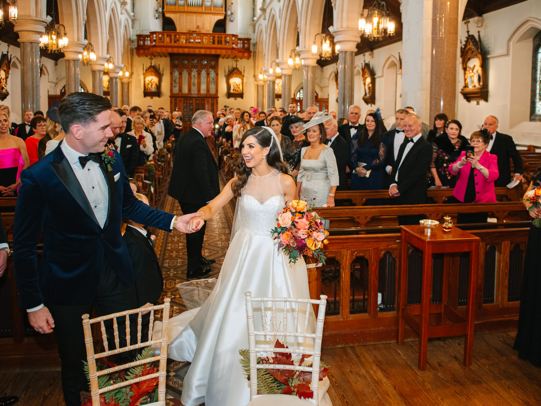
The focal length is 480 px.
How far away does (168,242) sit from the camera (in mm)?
6766

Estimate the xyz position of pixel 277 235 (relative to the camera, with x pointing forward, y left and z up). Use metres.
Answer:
(2.92, -0.04, -0.20)

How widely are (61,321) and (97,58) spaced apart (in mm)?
15608

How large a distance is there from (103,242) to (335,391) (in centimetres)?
181

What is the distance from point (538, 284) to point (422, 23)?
16.5 ft

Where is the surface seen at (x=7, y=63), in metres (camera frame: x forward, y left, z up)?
(15.80, 8.75, 4.63)

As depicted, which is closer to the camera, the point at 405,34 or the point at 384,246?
the point at 384,246

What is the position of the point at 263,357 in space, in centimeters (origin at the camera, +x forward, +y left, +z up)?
(235, 4, -76)

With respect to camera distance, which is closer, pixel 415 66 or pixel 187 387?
pixel 187 387

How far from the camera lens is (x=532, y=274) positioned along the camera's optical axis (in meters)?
3.47

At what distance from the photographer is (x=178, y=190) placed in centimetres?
527

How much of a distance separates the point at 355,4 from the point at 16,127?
7.68 meters

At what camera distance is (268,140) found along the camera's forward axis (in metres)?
3.22

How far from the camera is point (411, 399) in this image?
3.05 meters

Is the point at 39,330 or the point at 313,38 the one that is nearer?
the point at 39,330

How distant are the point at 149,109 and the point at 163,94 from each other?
12793mm

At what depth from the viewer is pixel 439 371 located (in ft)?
11.2

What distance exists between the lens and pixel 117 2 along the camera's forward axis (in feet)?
63.5

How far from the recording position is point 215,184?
539 cm

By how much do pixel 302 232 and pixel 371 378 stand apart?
128 cm

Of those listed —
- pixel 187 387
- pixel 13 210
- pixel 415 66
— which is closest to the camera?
pixel 187 387

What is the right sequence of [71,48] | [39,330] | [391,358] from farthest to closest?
[71,48] > [391,358] > [39,330]

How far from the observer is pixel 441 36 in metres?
6.95
